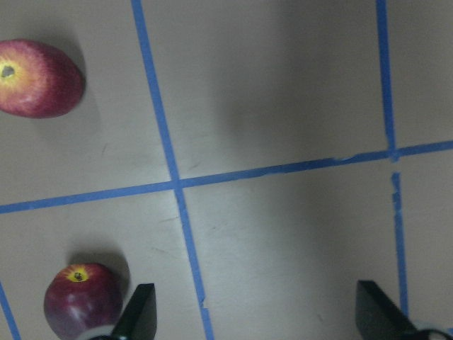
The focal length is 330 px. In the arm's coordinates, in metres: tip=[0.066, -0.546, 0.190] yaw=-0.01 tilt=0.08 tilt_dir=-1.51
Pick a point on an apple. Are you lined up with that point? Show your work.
Apple: pixel (41, 81)
Spot straight below the gripper: (240, 189)
Gap right in the image ≈ -0.173 m
Gap up in the image ≈ 0.112 m
Image right, in the arm's axes = (cos(yaw), sin(yaw)) = (cos(-0.01), sin(-0.01)) = (1.000, -0.010)
Image up, in the arm's axes = (-sin(yaw), cos(yaw)) = (0.010, 1.000)
Move = gap right * image right + gap up * image up = -0.173 * (1.000, -0.010) + 0.112 * (0.010, 1.000) = (-0.172, 0.114) m
New position = tip + move = (0.066, -0.546) + (-0.172, 0.114) = (-0.106, -0.432) m
Distance to move = sqrt((-0.172)^2 + 0.114^2) = 0.206 m
Lined up (within 0.02 m)? 0.206 >= 0.02, so no
